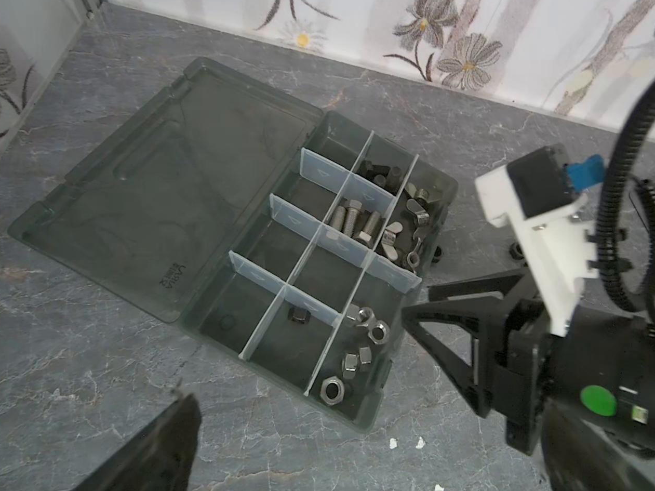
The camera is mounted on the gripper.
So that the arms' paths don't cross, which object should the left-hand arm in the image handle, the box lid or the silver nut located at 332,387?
the box lid

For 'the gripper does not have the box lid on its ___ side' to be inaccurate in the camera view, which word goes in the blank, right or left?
left

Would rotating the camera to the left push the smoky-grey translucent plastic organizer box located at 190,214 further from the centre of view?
no

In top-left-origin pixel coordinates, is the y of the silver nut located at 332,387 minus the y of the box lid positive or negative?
positive

